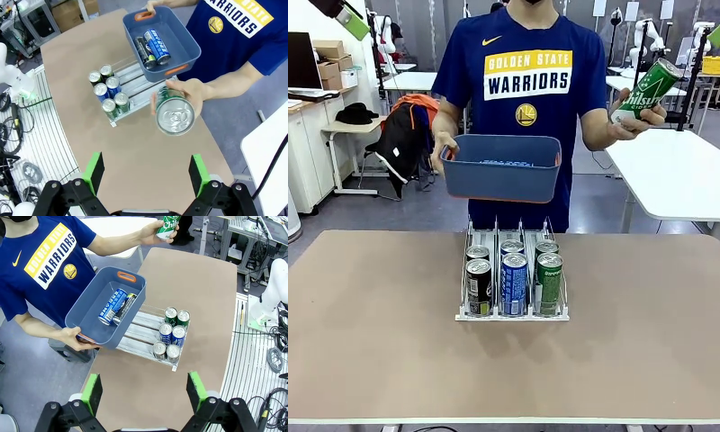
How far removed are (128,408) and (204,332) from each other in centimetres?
49.4

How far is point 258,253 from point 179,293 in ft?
5.784

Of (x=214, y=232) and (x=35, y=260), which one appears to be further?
(x=214, y=232)

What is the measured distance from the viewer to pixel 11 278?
41.7cm

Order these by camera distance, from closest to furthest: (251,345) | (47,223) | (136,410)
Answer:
1. (47,223)
2. (136,410)
3. (251,345)

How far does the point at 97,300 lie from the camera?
2.037ft

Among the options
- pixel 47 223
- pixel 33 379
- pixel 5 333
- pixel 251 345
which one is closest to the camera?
pixel 47 223

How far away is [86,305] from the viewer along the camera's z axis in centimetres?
58.5

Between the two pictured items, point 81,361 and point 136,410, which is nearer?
point 136,410

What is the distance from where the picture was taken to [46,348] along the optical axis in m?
1.838

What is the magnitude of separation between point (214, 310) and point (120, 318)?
0.497 meters

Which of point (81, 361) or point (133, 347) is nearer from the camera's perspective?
point (133, 347)

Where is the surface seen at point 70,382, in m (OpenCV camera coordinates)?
(-0.829, 0.639, 1.618)

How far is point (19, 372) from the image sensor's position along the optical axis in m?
1.732

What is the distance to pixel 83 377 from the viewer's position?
5.348 ft

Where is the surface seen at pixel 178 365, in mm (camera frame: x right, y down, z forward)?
(146, 177, 689)

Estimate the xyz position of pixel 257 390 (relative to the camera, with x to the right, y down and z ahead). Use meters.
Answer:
(0.612, 0.351, 0.683)

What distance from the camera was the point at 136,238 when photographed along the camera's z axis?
23.77 inches

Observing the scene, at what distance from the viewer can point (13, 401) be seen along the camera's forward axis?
60.20 inches

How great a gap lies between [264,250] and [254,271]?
393 mm

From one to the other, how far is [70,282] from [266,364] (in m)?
1.095

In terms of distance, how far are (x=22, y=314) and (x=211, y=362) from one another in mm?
843

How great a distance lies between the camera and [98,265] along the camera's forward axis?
2303 millimetres
